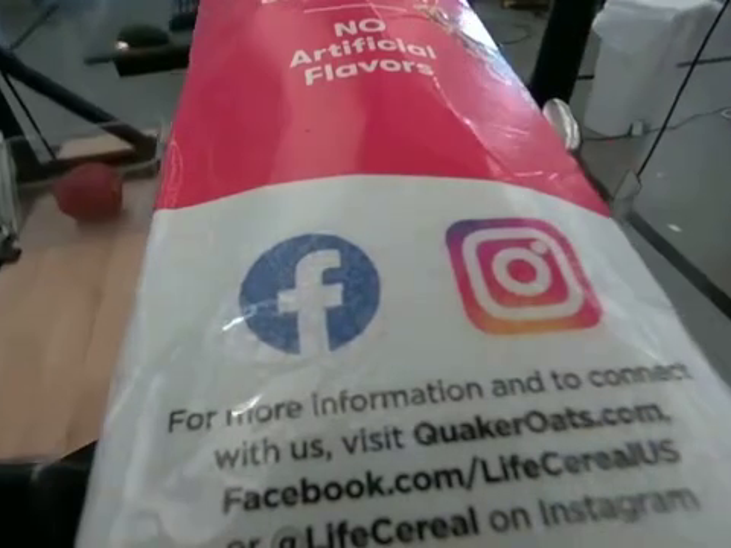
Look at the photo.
nearer the camera, pixel x=2, y=75 or pixel x=672, y=207 - Pixel x=2, y=75.
depth reading for pixel x=725, y=165 - 2.3 m.
proximity winner pixel x=675, y=253 vs pixel x=612, y=117 - Pixel x=675, y=253.
pixel x=96, y=133 depth - 0.7 m.
